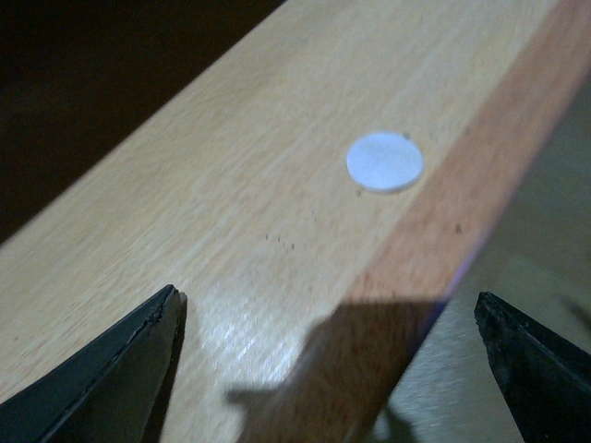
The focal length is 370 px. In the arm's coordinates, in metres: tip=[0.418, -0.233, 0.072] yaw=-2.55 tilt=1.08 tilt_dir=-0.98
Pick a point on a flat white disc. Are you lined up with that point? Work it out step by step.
Flat white disc: at (384, 161)
Spot straight below the gripper: (327, 305)
Gap right in the picture ≈ 0.020 m
Gap up in the picture ≈ 0.048 m
Picture right, in the arm's axes = (cos(yaw), sin(yaw)) = (cos(-2.55), sin(-2.55)) = (-0.830, -0.558)
Picture up, in the arm's axes = (-sin(yaw), cos(yaw)) = (0.558, -0.830)
Move = gap right × picture right + gap up × picture up = 0.020 × (-0.830, -0.558) + 0.048 × (0.558, -0.830) = (0.010, -0.051) m
New position = tip + move = (0.418, -0.233) + (0.010, -0.051) = (0.428, -0.284) m
Length of the move = √(0.010² + (-0.051)²) = 0.052 m
Lined up (within 0.02 m)? 0.052 ≥ 0.02, so no
